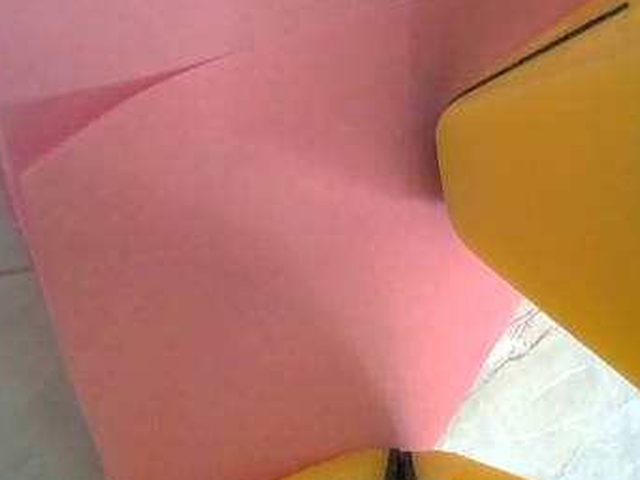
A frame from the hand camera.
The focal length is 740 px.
Which is the more faraway one, the paper seen at 273,130 or the spot at 454,307?
The spot at 454,307.
Which is the more faraway one, the spot at 503,283 or the spot at 74,390?
The spot at 503,283.
How far is the spot at 12,441 from where the picture was taken? Round it.
3 inches.
From where this photo was taken, how far away is the spot at 445,8? Round it.
3 inches.
So how far away from us is the spot at 149,174 in this picture? Round it.
3 inches.
